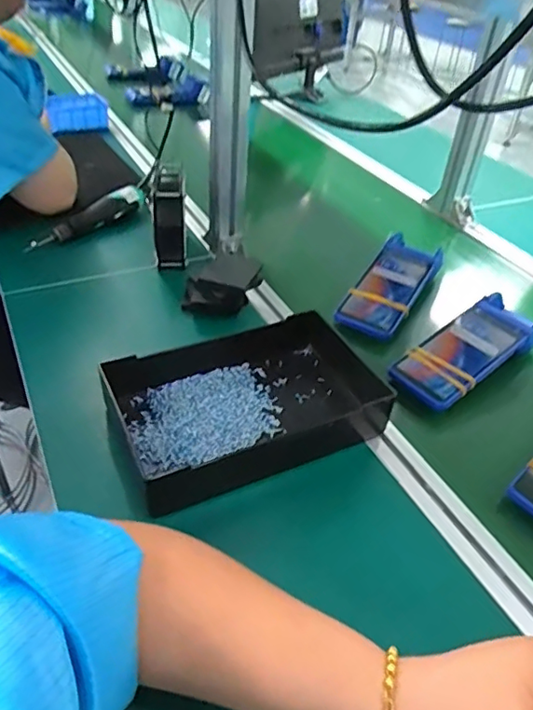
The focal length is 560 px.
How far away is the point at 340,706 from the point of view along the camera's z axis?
0.967ft

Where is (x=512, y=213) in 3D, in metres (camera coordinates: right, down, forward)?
(0.479, -0.276, 1.096)

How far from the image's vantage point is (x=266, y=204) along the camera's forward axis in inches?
65.35

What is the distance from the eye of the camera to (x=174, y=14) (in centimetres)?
240.8

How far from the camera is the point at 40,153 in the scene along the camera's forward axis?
81.1cm

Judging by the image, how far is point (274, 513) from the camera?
520 mm

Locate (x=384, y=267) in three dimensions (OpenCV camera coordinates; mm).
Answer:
(169, -125, 807)

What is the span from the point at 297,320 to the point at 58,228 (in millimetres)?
407

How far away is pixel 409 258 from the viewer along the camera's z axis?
2.686 ft

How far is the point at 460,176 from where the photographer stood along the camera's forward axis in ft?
3.182

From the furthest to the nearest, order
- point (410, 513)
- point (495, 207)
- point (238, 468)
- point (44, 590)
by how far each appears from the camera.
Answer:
point (495, 207), point (410, 513), point (238, 468), point (44, 590)

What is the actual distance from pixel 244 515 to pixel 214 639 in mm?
206

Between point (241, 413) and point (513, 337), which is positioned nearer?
point (241, 413)

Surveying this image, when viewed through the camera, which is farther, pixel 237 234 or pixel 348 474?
pixel 237 234

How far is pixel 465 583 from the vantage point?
1.745 ft

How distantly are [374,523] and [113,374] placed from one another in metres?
0.297

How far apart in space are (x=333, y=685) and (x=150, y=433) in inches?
12.18

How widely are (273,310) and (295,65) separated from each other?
3.248 feet

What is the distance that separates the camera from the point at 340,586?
519mm

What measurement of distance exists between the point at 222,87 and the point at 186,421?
1.402ft

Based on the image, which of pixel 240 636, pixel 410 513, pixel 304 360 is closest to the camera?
pixel 240 636

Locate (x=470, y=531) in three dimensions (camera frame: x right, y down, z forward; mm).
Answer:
(195, 169, 539)

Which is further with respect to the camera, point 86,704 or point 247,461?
point 247,461
